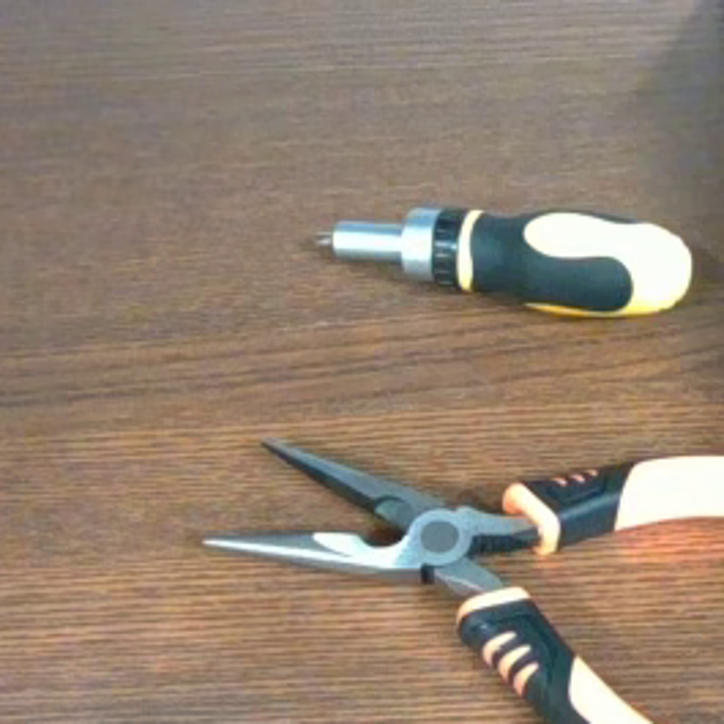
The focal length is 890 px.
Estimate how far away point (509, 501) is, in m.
0.22
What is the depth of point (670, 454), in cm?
24.6
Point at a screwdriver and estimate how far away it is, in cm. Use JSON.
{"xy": [586, 263], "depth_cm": 25.1}
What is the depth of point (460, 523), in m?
0.22
